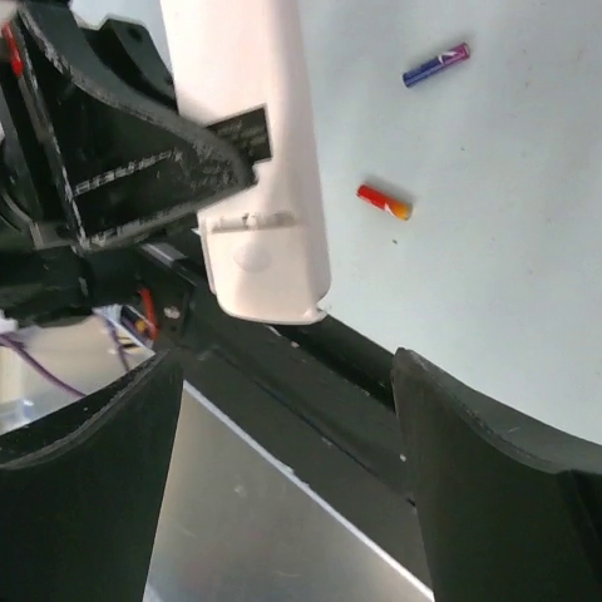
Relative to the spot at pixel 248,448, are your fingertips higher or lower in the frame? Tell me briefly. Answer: In the frame, the fingertips appear higher than the spot at pixel 248,448.
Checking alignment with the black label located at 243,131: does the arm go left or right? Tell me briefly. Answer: Left, no doubt.
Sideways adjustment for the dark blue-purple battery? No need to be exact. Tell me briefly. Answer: Approximately 105 millimeters to the right.
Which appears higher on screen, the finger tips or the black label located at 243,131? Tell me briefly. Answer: The black label located at 243,131 is higher in the picture.
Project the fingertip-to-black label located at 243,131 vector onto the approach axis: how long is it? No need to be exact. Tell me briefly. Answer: Close to 70 millimeters.
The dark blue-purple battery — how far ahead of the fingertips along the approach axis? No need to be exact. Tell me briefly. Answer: Around 232 millimeters forward.
